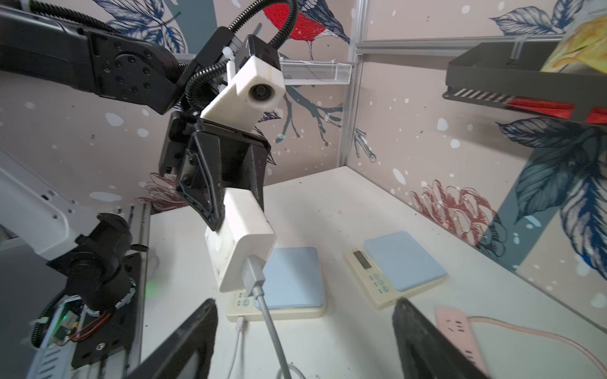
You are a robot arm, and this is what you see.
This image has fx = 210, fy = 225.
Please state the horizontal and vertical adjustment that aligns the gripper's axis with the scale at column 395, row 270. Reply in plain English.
The in-plane displacement from the gripper axis to the scale at column 395, row 270 amounts to 18.2 centimetres to the right and 24.7 centimetres down.

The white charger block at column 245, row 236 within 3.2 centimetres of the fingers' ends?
nope

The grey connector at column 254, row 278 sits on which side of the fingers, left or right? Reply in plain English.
Relative to my fingers, the grey connector at column 254, row 278 is on my left.

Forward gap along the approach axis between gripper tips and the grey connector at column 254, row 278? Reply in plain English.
Moving straight along its axis, the tool tip reaches the level of the grey connector at column 254, row 278 after 3.7 centimetres.

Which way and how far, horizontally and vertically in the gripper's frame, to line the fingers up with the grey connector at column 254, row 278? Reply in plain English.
The in-plane displacement from the gripper axis to the grey connector at column 254, row 278 amounts to 3.4 centimetres to the left and 2.5 centimetres down.

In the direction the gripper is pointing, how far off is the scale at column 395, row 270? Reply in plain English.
The remaining forward travel before the fingers are even with the scale at column 395, row 270 is 25.7 centimetres.

